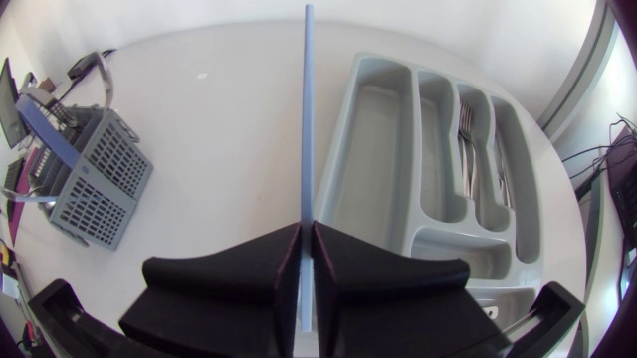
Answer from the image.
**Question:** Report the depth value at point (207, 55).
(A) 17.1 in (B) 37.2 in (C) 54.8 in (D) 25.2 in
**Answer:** A

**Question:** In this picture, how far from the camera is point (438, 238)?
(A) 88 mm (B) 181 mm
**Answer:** B

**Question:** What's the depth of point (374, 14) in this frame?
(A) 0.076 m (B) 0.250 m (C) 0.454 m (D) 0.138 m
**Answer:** C

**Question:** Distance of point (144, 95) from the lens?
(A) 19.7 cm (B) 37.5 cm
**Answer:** B

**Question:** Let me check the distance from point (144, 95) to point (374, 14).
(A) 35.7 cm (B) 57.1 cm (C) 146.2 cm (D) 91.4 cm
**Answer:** B

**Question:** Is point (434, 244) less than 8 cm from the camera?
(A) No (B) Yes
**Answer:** A

